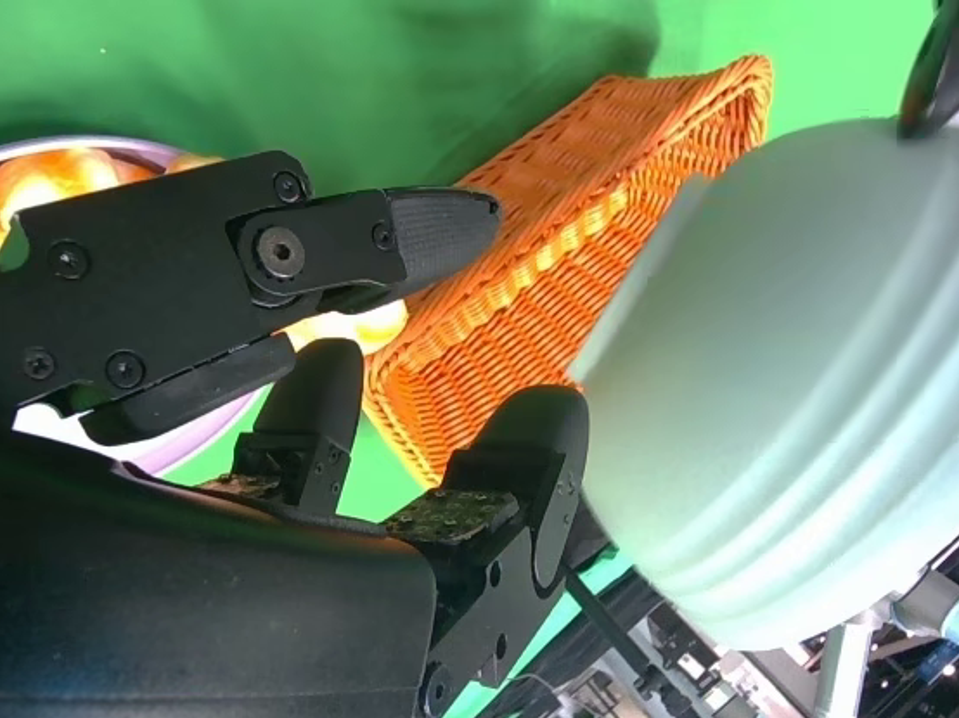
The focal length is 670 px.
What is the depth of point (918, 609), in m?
0.980
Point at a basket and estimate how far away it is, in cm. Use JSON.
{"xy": [563, 260], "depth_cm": 49.3}
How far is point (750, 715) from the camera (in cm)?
130.7
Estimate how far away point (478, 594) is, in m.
0.098
